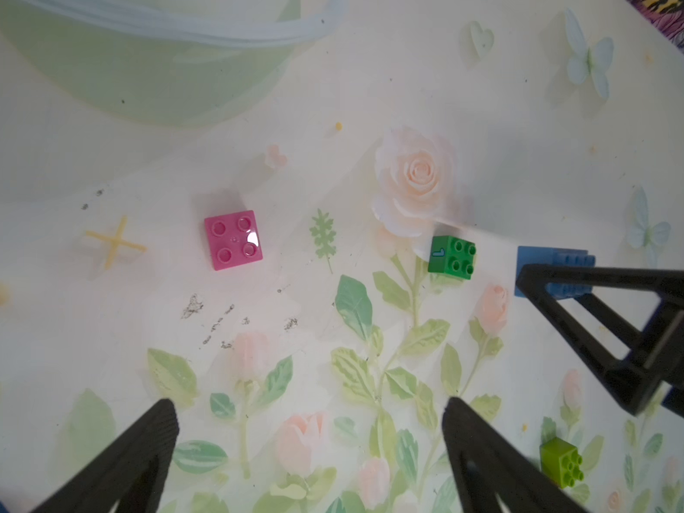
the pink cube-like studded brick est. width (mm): 31
